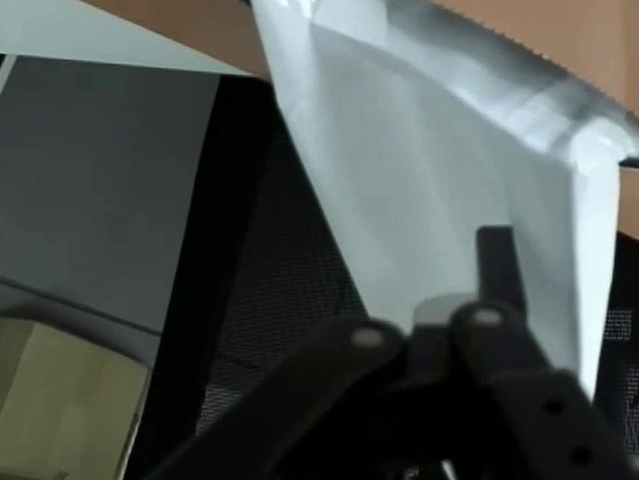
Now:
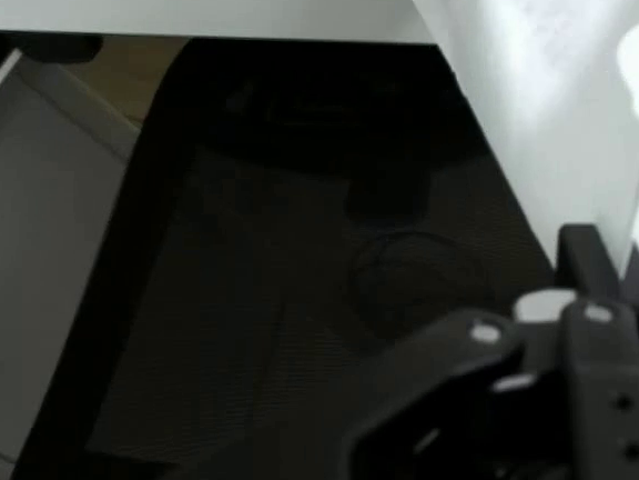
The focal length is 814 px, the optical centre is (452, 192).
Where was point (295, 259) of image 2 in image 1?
hidden
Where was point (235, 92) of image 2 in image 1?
hidden
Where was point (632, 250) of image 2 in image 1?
moved
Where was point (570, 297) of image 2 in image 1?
on the gripper
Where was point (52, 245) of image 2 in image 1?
[144, 111]
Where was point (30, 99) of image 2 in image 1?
out of view
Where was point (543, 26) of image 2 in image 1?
out of view
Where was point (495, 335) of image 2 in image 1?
on the gripper
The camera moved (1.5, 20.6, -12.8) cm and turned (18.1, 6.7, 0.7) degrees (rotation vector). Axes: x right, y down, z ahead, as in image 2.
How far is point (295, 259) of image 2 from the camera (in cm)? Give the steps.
In image 1: hidden, so can't triangulate
Depth by eye ≈ 74.9 cm
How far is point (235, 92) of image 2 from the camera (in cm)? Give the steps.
In image 1: hidden, so can't triangulate
Depth by eye ≈ 79.9 cm
